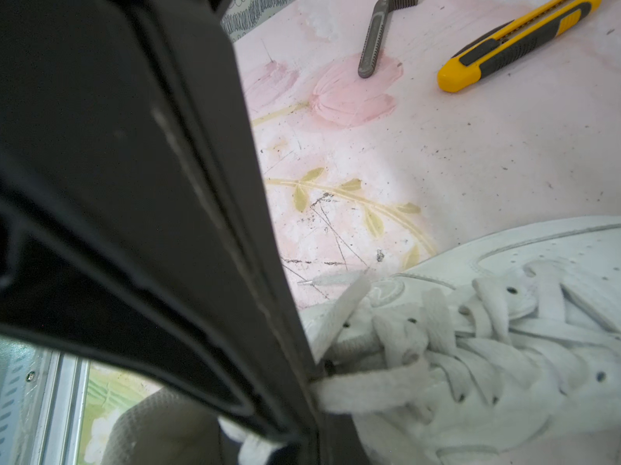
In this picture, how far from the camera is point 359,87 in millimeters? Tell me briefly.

The distance between the lens and point 359,87 is 291 mm.

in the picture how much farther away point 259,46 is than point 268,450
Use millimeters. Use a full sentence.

Along the depth axis, point 259,46 lies beyond point 268,450 by 330 mm.

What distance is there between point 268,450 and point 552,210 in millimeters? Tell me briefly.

From point 268,450 to point 552,210 it is 220 mm.

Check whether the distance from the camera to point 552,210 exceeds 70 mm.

Yes.

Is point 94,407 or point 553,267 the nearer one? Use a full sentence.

Weighing point 94,407 against point 553,267 for camera distance, the nearer is point 553,267.

